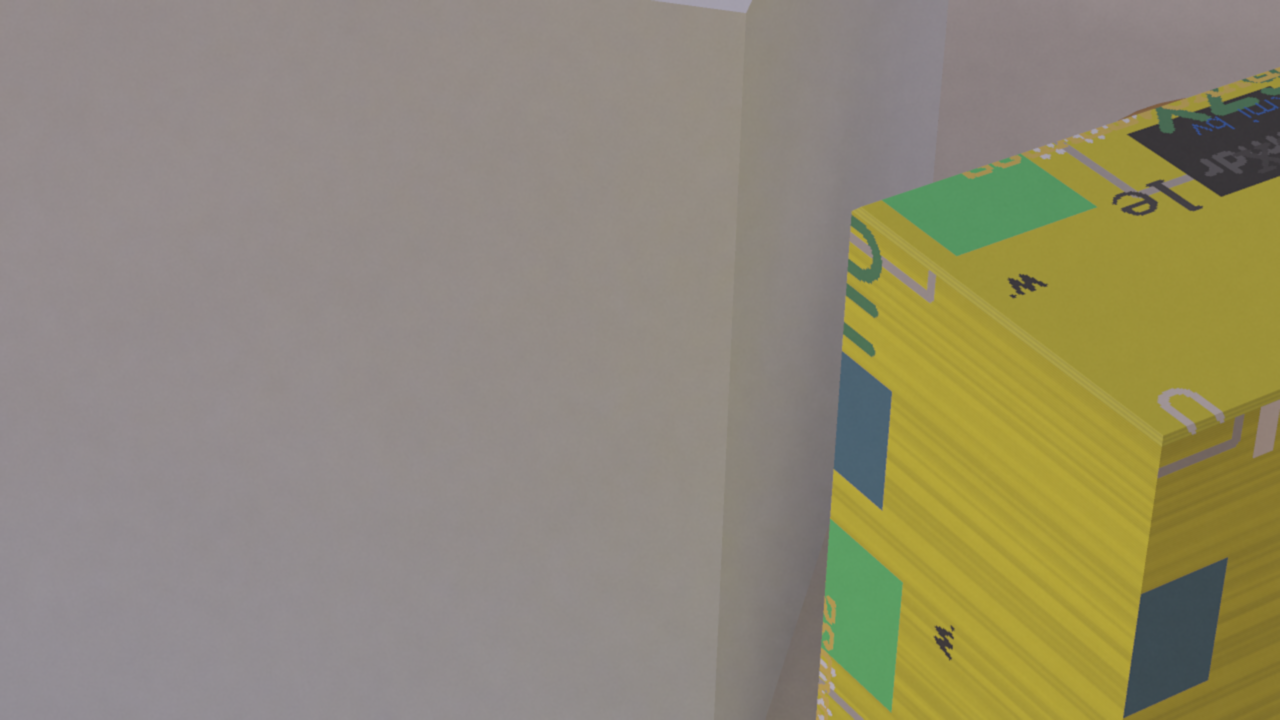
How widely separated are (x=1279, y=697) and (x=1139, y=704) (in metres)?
0.026

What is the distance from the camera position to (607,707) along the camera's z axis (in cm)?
65.6

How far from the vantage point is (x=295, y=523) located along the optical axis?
0.649 m

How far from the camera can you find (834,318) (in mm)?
743

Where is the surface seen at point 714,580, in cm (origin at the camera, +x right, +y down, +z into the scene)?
(1.5, 4.5, 63.0)

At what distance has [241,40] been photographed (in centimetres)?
58.6

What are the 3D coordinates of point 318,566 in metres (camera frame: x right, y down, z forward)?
(-0.068, 0.044, 0.654)

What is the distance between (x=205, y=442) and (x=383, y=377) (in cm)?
4.6

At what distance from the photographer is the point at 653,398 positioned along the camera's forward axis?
60.8cm

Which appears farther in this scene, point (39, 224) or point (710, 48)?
point (39, 224)

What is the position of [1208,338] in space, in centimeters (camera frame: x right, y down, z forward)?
(6.7, -0.3, 36.6)

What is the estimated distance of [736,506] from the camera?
2.085 feet

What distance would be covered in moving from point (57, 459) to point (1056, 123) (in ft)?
1.358

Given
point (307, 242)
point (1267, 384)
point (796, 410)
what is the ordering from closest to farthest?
point (1267, 384) < point (307, 242) < point (796, 410)

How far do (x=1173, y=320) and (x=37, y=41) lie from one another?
0.296 metres

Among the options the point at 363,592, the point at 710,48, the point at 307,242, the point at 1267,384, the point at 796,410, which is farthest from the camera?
the point at 796,410

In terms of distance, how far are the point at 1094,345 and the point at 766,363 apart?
0.930 feet

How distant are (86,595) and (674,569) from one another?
5.33 inches

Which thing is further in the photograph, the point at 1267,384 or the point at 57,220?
the point at 57,220

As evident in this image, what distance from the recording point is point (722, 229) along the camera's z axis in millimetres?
583

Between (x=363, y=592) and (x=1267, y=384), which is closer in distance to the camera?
(x=1267, y=384)

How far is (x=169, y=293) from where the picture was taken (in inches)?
24.54

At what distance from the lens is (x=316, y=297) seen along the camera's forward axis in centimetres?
61.5
